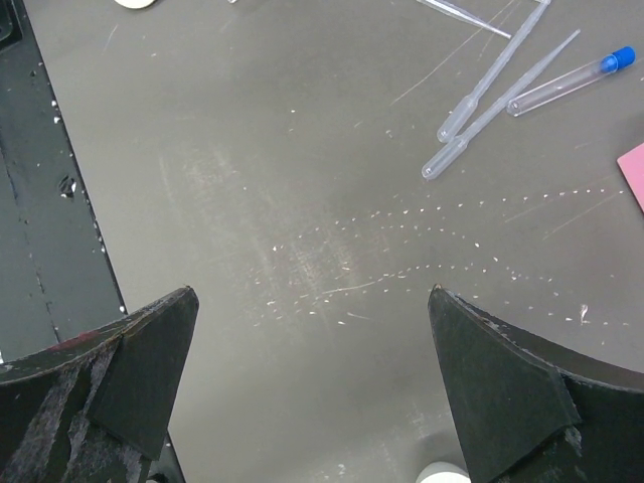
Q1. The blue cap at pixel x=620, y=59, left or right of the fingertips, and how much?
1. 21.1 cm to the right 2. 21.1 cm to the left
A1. 1

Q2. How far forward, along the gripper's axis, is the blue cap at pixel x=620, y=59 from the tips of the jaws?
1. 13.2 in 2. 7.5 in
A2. 2

